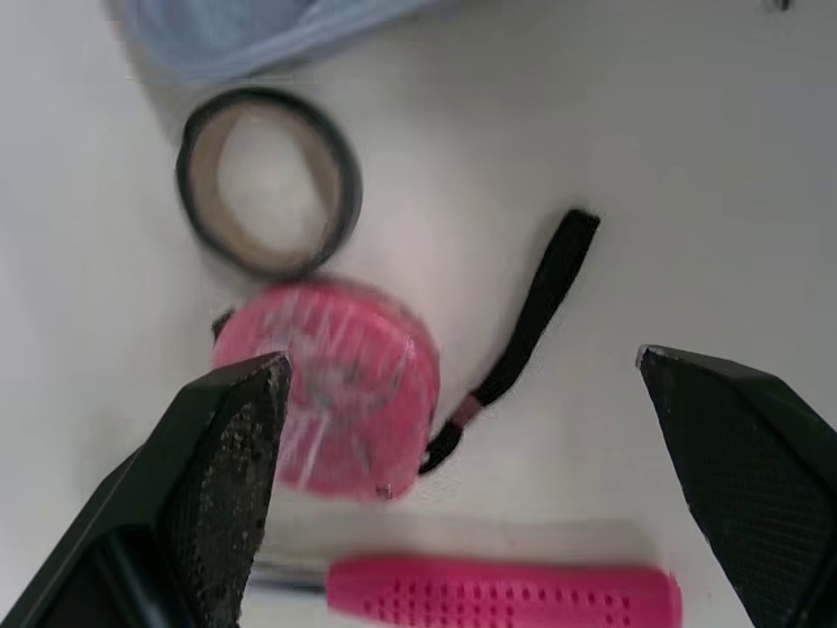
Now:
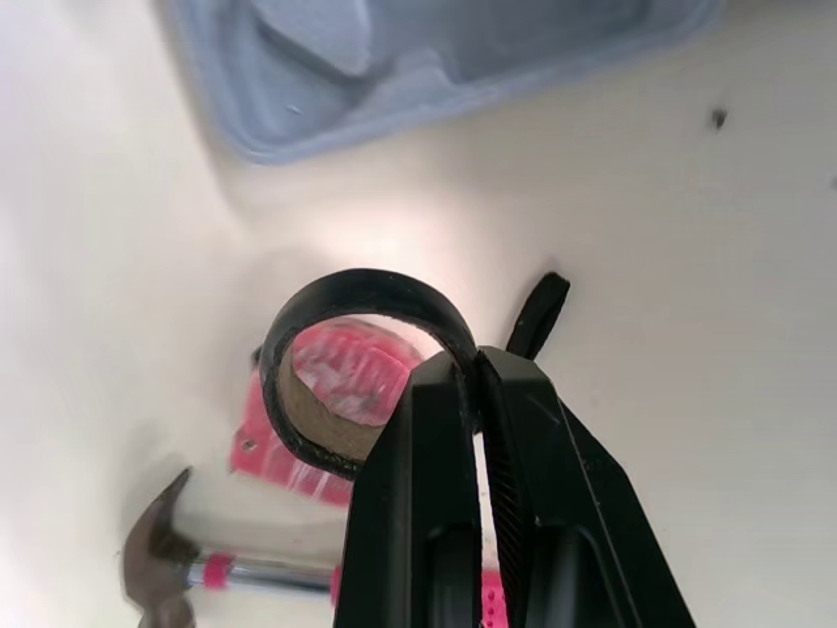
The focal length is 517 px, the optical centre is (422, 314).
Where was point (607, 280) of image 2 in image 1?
[643, 211]
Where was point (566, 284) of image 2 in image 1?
[595, 221]
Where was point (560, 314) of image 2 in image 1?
[584, 257]
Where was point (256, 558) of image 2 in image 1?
hidden
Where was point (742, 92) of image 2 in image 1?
out of view
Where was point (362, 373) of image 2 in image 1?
[343, 339]
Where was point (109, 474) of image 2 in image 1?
[68, 468]
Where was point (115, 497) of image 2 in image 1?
[79, 493]
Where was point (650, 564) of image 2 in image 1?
on the gripper
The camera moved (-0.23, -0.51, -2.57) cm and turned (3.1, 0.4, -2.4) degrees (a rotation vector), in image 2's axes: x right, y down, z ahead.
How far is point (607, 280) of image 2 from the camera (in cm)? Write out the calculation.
Same point in image 1: (643, 211)
Lens distortion: small
Without the rotation = (643, 211) rotated by (-3.1, -0.4, 2.4) degrees = (640, 249)
Disparity in x = 640 - 607 = 33 px
Pixels from centre = 640 - 422 = 218 px
Depth = (focal length * move right - pixels from centre * move ahead) / disparity = (517 * (-0.23) - 218 * (-2.57)) / 33 = (-118.91 - (-560.26)) / 33 = 441.35 / 33 = 13.4 cm
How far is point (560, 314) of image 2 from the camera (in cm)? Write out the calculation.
Same point in image 1: (584, 257)
Lens distortion: small
Without the rotation = (584, 257) rotated by (-3.1, -0.4, 2.4) degrees = (581, 292)
Disparity in y = 292 - 314 = -22 px
Pixels from centre = 292 - 314 = -22 px
Depth = (focal length * move down - pixels from centre * move ahead) / disparity = (517 * (-0.51) - (-22) * (-2.57)) / (-22) = (-263.67 - 56.54) / (-22) = -320.21 / (-22) = 14.6 cm
